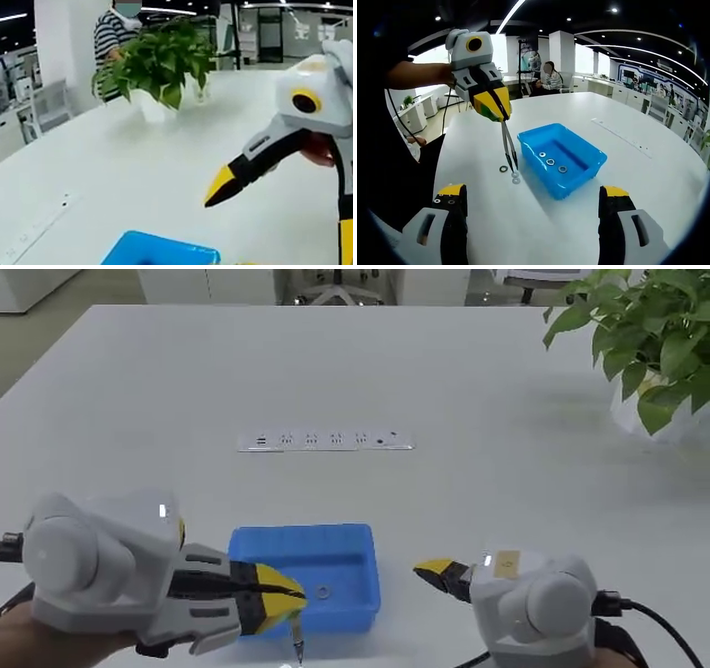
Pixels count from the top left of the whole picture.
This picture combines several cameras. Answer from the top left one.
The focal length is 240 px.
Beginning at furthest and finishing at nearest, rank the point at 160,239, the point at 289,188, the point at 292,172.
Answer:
1. the point at 292,172
2. the point at 289,188
3. the point at 160,239

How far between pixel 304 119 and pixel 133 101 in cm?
66.5

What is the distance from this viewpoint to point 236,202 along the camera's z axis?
0.366 meters

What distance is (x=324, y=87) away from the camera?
0.159 meters

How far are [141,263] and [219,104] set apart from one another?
742 mm

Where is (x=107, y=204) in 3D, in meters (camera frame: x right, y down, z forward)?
(-0.134, 0.129, 0.420)

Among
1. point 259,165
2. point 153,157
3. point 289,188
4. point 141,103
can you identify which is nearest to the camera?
point 259,165

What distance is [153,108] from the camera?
78.2 centimetres

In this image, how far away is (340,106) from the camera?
159mm

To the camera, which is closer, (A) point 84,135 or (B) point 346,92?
(B) point 346,92

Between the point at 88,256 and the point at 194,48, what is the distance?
614 mm

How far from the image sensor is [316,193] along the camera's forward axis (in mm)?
341

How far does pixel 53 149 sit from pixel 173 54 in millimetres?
516

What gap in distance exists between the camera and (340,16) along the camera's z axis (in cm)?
432.1

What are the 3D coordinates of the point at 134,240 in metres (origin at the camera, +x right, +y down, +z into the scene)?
(-0.056, 0.128, 0.267)

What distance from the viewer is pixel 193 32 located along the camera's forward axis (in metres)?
0.734

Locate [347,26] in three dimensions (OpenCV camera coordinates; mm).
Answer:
(3937, -2789, 4300)

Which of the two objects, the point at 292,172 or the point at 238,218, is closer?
the point at 238,218

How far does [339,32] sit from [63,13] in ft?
18.898

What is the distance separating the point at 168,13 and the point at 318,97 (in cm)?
557.3

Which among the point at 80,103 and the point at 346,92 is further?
the point at 80,103

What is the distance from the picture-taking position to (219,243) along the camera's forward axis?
29.2cm

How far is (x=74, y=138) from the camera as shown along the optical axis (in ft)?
2.740
